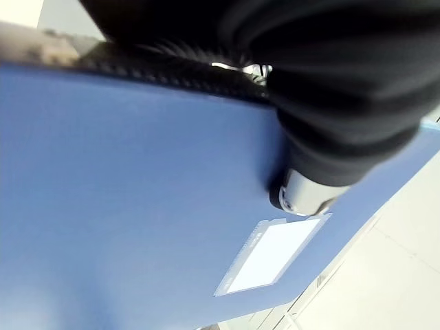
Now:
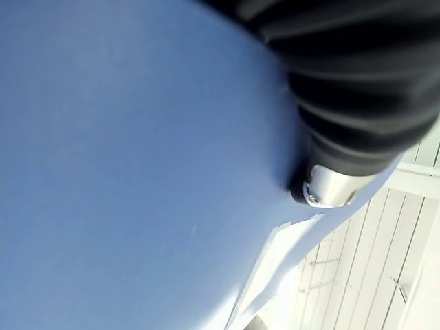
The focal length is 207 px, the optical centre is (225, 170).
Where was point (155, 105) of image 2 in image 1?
out of view
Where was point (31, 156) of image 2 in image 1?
out of view
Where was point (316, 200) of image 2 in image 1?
on the gripper
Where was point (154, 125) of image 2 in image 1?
out of view
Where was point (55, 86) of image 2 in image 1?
out of view
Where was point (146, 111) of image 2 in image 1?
out of view
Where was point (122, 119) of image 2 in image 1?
out of view
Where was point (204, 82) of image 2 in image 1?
out of view
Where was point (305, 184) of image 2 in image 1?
on the gripper
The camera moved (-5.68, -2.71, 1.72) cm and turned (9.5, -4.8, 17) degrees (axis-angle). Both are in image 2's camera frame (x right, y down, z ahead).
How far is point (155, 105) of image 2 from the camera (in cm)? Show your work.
Same point in image 1: out of view, so can't triangulate
Depth ≈ 5.2 cm
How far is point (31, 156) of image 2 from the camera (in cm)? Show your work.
Same point in image 1: out of view, so can't triangulate
Depth ≈ 5.1 cm
